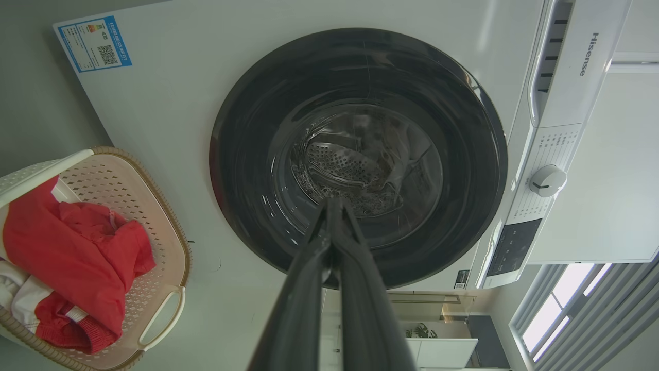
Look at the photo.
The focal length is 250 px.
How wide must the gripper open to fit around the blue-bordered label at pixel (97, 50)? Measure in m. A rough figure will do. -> around 0.07 meters
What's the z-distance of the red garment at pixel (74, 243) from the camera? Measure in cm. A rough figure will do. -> around 33 centimeters
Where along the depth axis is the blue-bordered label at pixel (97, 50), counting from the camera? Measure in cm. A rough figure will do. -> around 36 centimeters
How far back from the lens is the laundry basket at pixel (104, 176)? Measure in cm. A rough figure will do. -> around 38 centimeters
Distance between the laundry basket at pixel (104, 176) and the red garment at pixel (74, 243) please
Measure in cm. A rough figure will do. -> around 11 centimeters
